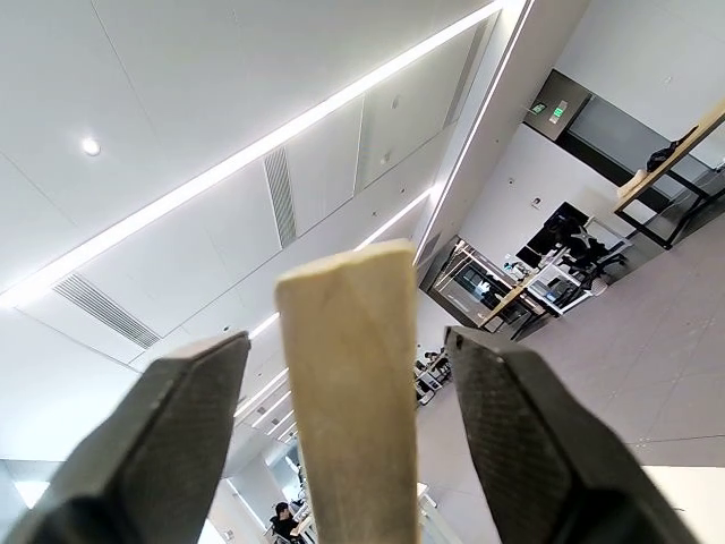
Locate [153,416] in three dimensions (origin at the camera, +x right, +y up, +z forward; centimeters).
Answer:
(-3.7, -2.1, 6.3)

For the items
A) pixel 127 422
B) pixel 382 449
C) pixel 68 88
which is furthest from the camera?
pixel 68 88

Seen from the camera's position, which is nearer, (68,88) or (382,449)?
(382,449)

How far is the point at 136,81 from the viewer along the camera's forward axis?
4.733 feet

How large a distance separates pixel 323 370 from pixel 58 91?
1844 millimetres

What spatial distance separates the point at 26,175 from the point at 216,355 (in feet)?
6.404

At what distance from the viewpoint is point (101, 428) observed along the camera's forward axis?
0.198 ft

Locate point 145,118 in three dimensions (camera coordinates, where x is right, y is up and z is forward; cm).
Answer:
(-96.4, 83.2, 156.7)

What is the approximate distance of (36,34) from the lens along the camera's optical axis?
1133 mm

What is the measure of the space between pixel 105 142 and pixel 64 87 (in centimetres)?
25.6

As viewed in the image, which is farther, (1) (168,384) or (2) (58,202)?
(2) (58,202)

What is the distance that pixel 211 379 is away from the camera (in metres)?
0.081

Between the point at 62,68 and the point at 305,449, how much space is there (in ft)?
5.991

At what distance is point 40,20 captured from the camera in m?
1.115

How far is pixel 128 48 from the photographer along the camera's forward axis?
53.04 inches

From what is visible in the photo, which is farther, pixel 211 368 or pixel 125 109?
pixel 125 109

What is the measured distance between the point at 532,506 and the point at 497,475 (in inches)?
0.53

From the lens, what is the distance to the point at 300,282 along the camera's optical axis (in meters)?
0.081

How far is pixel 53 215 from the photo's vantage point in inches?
62.49

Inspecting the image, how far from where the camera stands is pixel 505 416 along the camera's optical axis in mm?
71

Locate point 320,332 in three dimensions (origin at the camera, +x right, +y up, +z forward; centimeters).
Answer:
(-0.9, -0.8, 8.1)

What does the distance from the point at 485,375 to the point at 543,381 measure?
1.6 cm

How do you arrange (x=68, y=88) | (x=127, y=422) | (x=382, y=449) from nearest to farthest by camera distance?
(x=127, y=422) → (x=382, y=449) → (x=68, y=88)
